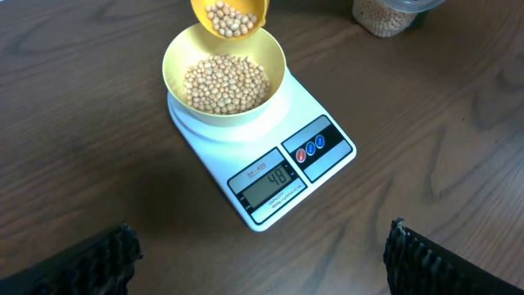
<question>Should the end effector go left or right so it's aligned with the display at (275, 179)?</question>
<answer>Right.</answer>
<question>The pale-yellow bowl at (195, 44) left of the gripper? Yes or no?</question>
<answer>Yes.</answer>
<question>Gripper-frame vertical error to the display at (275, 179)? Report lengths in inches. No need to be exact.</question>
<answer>3 in down.</answer>
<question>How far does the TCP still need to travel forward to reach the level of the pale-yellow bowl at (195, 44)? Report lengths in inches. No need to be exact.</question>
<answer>9 in.</answer>
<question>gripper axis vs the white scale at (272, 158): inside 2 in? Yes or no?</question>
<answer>No.</answer>
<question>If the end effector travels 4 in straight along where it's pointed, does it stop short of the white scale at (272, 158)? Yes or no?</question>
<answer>Yes.</answer>
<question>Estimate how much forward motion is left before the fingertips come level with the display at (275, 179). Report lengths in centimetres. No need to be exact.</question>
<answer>17 cm.</answer>
